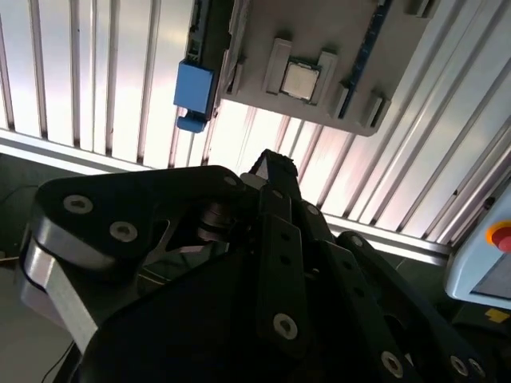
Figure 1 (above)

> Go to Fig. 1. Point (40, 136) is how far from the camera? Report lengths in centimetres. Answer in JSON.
{"value_cm": 39.1}
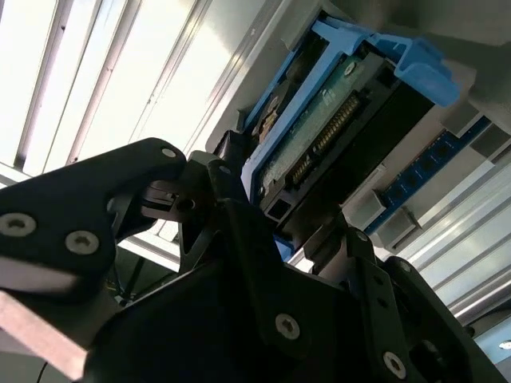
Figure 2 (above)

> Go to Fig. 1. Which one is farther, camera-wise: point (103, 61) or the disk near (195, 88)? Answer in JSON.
{"value": "point (103, 61)"}
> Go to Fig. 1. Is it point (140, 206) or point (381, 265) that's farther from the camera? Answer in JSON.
{"value": "point (381, 265)"}
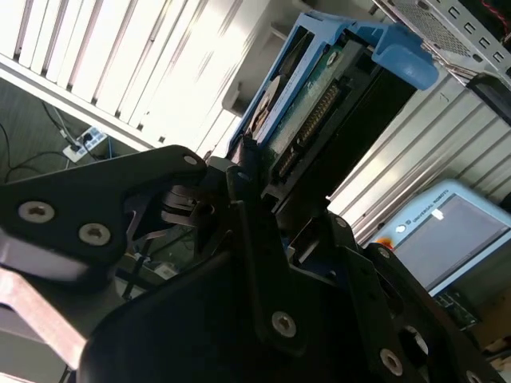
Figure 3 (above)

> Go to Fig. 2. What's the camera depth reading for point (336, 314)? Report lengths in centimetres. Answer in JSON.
{"value_cm": 8.3}
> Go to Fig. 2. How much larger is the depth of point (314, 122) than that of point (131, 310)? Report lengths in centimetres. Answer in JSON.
{"value_cm": 5.3}
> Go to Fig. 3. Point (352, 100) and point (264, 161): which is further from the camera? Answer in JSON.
{"value": "point (264, 161)"}
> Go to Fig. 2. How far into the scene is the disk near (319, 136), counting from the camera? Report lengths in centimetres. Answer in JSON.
{"value_cm": 10.6}
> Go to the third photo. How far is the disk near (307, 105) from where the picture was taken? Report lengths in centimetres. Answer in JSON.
{"value_cm": 12.5}
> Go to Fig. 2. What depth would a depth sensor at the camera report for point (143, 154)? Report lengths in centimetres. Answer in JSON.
{"value_cm": 9.6}
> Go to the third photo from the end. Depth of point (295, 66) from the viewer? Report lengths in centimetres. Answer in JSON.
{"value_cm": 31.9}
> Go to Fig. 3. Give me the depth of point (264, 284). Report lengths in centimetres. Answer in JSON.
{"value_cm": 7.2}
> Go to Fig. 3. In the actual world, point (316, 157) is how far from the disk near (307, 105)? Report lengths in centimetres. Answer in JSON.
{"value_cm": 2.2}
